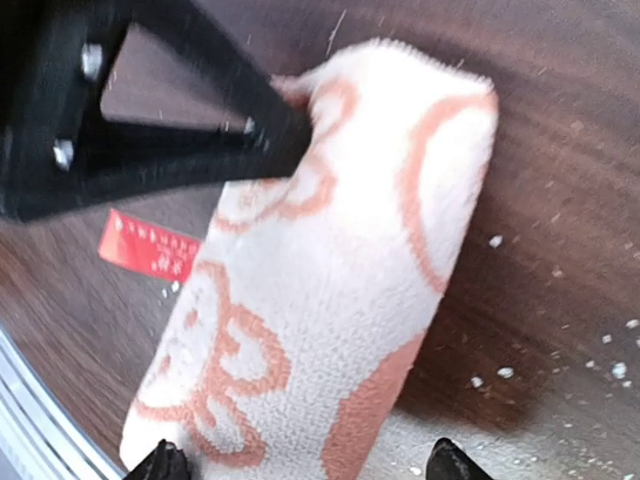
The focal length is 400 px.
(1) Right or left: which direction should I push the small red tag at 134,244 to close its gap with the photo's centre line?
Solution: right
(2) Could a small leftward step, from the camera's view, help line the gripper up with the small red tag at 134,244?
Solution: yes
